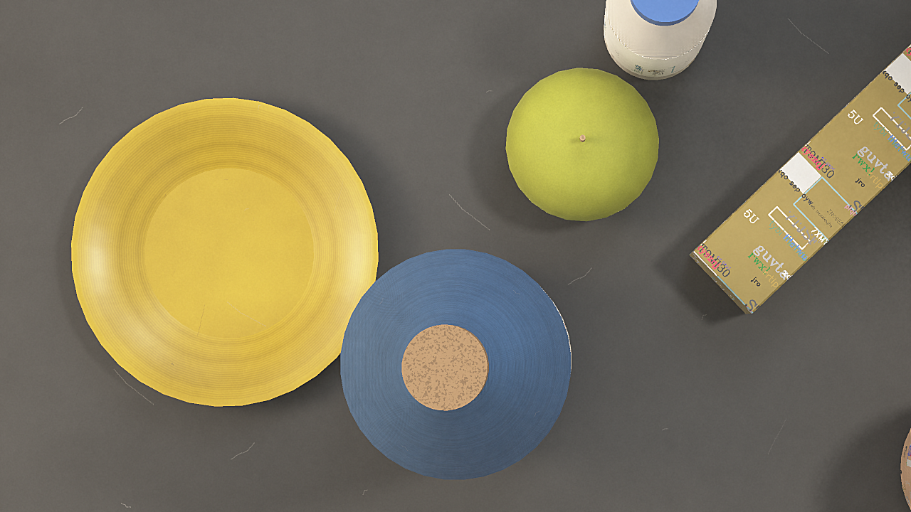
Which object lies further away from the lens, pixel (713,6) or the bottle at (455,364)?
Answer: pixel (713,6)
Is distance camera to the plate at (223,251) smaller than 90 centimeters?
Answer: nope
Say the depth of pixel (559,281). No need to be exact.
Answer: 116 centimeters
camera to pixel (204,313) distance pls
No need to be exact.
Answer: 117 centimeters
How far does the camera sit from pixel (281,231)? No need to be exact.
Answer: 117 centimeters
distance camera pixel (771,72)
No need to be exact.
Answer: 116 centimeters
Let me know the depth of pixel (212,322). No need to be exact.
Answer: 117 centimeters
